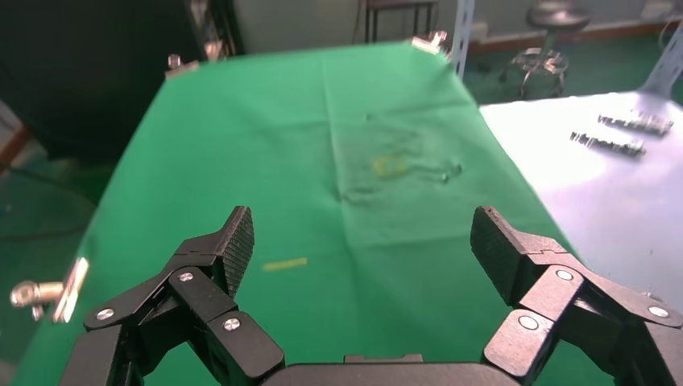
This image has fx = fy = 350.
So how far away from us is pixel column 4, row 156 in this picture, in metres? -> 1.954 m.
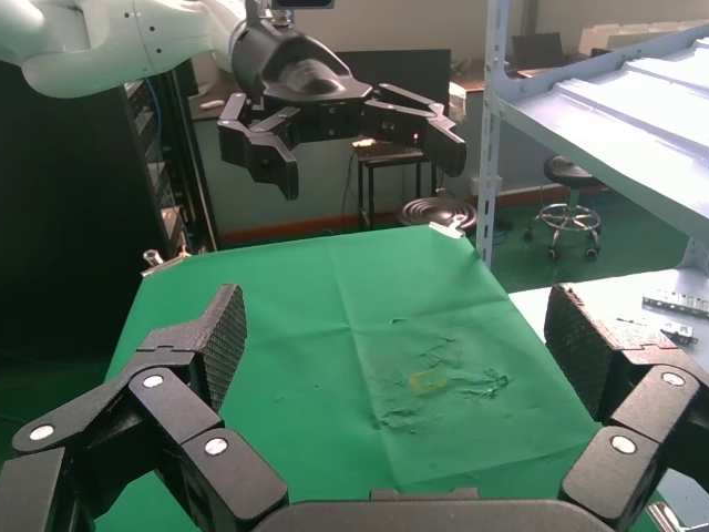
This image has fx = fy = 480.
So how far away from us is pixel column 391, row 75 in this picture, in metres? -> 2.566 m.
